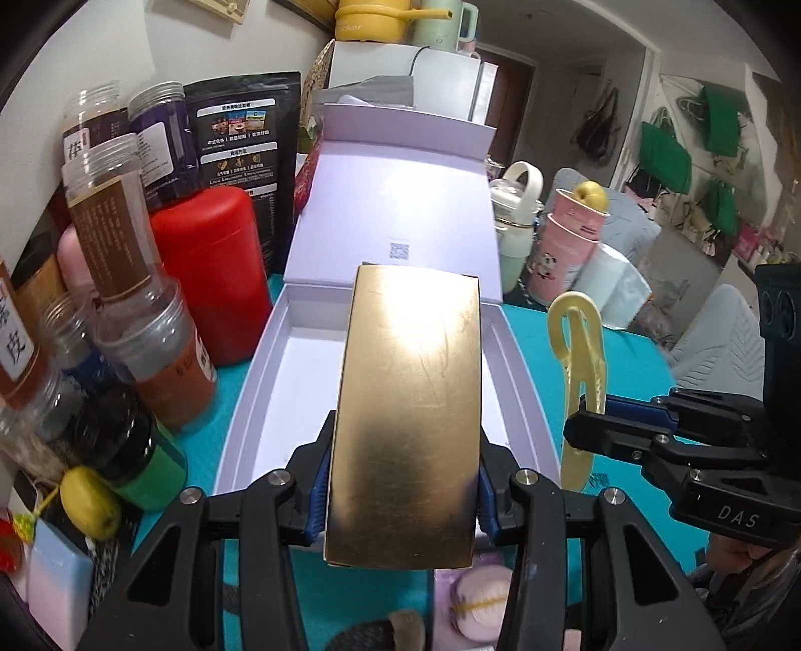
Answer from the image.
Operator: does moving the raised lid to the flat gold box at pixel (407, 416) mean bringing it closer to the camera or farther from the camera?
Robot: closer
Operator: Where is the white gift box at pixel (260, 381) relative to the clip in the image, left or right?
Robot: left
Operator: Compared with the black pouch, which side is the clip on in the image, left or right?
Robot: right
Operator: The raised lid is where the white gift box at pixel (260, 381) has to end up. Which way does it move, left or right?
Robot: right
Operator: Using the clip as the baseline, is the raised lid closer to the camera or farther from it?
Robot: farther
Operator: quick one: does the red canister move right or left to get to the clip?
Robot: right
